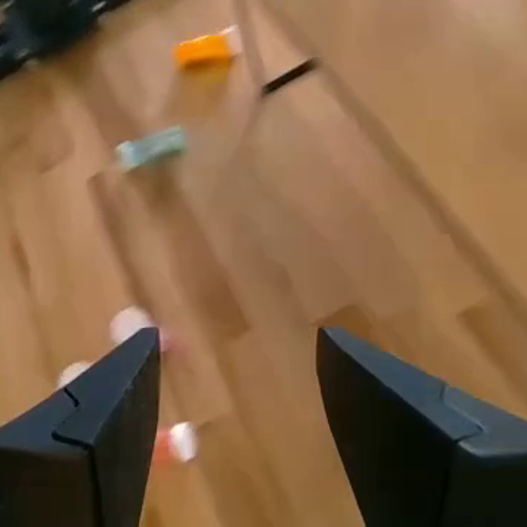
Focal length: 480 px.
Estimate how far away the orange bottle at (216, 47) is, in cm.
50.8
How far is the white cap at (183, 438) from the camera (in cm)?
35.7
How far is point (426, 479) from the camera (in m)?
0.066
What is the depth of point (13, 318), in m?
0.458
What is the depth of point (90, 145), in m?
0.512
